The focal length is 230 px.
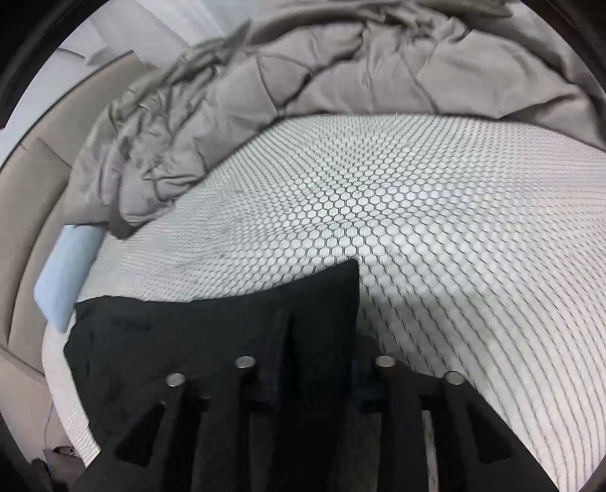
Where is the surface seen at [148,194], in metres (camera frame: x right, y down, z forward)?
(-0.321, -0.127, 0.366)

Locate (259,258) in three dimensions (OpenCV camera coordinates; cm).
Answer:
(-4.7, 0.0, 21.0)

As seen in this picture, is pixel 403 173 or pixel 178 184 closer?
pixel 403 173

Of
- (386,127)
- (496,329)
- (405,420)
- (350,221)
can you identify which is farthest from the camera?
(386,127)

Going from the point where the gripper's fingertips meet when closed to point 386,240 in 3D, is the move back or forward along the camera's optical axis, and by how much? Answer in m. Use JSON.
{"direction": "forward", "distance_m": 0.035}

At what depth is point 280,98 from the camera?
320 millimetres

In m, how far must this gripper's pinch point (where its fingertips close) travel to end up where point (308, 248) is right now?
0.076

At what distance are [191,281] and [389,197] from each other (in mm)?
221

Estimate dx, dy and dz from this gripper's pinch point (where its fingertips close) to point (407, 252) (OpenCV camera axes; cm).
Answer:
(6.6, -4.1, 2.3)

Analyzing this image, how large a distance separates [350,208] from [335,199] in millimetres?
22

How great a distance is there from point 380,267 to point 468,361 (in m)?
0.086

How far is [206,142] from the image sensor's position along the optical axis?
0.349 metres

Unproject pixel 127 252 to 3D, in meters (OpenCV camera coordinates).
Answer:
(-0.388, -0.013, 0.378)

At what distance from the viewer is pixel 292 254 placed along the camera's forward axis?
195 millimetres

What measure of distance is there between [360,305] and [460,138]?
22.6 centimetres

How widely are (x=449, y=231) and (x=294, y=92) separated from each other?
328mm

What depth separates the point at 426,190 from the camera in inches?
6.99

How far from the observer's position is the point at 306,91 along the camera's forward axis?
300 millimetres

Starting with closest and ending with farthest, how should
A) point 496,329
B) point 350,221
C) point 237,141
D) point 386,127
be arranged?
point 496,329, point 350,221, point 386,127, point 237,141

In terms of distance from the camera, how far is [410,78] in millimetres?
215

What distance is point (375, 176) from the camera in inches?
8.18

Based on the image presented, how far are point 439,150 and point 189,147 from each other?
400 millimetres

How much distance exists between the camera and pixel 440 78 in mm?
195

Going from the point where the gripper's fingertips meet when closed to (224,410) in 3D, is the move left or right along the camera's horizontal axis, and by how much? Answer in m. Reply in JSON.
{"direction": "left", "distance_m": 0.026}

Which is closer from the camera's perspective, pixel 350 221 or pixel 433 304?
pixel 433 304

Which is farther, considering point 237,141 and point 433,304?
point 237,141

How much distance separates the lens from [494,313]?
10.7 cm
